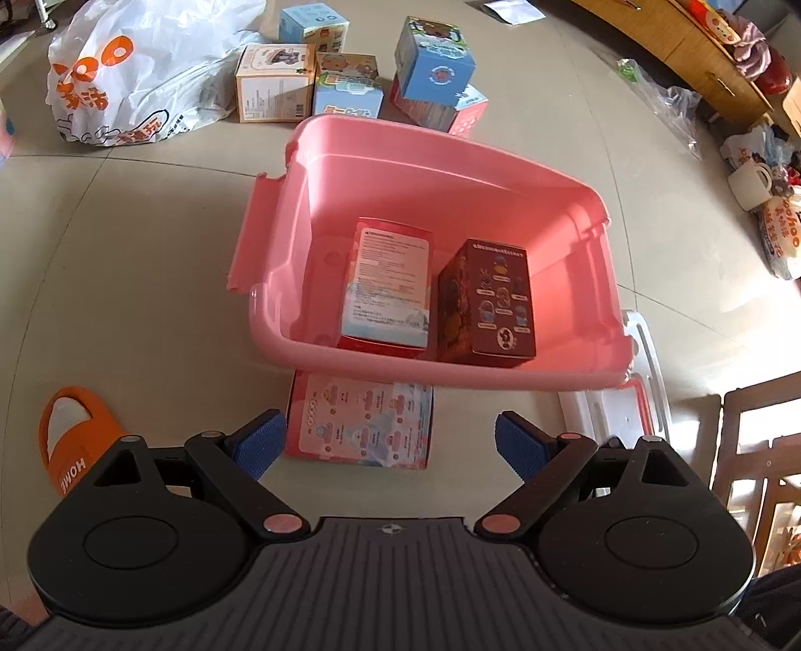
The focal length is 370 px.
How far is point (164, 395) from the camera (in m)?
0.285
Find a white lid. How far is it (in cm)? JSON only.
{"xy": [626, 411], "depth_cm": 38.3}
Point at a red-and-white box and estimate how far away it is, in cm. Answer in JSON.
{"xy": [386, 291], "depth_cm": 29.6}
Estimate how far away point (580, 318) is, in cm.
30.0
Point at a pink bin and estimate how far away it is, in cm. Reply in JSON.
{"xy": [500, 175], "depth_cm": 28.0}
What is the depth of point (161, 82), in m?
0.298
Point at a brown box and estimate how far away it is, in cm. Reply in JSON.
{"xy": [488, 300], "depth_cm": 29.1}
